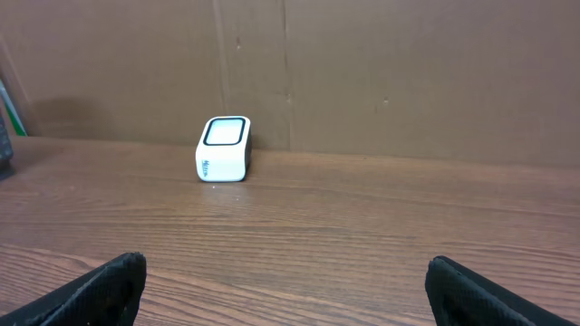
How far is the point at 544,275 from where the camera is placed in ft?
1.03

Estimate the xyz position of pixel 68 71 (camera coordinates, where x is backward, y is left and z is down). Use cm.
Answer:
(-73.2, 55.1, -22.6)

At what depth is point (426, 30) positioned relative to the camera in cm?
49.8

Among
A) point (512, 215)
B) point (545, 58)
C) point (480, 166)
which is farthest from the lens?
point (480, 166)

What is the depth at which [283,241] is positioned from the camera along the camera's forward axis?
38.5 centimetres

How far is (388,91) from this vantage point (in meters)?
0.56

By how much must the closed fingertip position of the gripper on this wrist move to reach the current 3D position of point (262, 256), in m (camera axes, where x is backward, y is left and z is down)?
(-0.265, 0.031, 0.082)

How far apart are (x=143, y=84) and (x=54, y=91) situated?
0.29m

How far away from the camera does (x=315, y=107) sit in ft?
1.98

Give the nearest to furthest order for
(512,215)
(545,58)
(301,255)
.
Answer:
(301,255)
(512,215)
(545,58)

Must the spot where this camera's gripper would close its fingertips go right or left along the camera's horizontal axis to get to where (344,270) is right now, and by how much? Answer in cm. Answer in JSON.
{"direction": "right", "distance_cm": 6.5}

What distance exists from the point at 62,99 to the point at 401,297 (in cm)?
91.0

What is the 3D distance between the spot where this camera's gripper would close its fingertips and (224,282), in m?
0.26

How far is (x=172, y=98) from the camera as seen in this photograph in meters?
0.68

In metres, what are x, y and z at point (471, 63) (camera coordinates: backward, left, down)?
(-0.501, -0.317, -0.169)

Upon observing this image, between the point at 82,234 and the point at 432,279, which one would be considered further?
the point at 82,234

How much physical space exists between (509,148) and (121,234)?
26.44 inches

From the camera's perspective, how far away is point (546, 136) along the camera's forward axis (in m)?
0.52

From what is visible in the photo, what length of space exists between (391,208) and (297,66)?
0.32m

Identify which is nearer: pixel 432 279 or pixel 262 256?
pixel 432 279

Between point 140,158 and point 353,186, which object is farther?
point 140,158

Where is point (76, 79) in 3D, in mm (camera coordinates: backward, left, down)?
(-735, 532, -208)

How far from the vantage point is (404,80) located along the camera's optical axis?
54.0 centimetres

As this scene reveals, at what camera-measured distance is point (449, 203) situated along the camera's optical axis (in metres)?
0.45

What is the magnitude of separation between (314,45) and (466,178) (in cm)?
36.4

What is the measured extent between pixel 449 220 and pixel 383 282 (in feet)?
0.52

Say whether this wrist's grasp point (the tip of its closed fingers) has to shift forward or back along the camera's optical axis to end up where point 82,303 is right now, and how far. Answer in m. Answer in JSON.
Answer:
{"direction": "back", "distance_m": 0.027}
